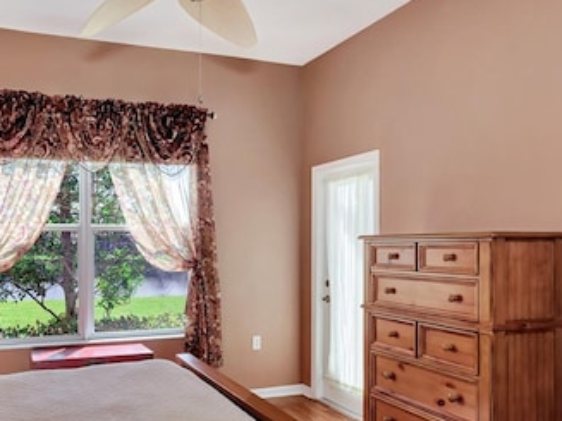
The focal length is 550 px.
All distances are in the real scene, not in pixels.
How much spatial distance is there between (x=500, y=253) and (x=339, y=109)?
219 centimetres

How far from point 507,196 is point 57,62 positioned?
3.17 meters

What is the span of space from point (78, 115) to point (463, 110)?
2.62 metres

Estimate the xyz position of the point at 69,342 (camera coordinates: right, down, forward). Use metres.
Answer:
(-1.62, 1.02, 3.96)

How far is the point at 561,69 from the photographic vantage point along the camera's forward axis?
2862 mm

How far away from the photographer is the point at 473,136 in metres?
3.31

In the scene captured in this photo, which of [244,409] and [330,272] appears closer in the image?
[244,409]

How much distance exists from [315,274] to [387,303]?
1522mm

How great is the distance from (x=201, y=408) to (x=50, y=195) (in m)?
2.55

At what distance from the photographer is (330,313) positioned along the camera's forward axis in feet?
15.2

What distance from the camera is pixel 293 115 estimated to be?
16.1 ft

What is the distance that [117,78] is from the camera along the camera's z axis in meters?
4.18

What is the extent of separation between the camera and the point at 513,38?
311 centimetres

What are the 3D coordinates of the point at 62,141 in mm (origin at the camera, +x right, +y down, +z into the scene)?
(-1622, -510, 3894)

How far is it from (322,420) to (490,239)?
2.19 meters

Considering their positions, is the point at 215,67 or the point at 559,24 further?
the point at 215,67

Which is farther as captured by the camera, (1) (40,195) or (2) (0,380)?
(1) (40,195)

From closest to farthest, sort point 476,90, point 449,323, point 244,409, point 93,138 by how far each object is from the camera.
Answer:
point 244,409, point 449,323, point 476,90, point 93,138

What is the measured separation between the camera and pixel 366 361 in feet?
10.9

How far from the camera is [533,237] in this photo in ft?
8.74

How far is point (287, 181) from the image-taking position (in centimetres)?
484

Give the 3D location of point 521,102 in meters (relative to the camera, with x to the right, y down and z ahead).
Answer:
(1.21, -0.54, 3.04)

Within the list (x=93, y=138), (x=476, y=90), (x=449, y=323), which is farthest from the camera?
(x=93, y=138)
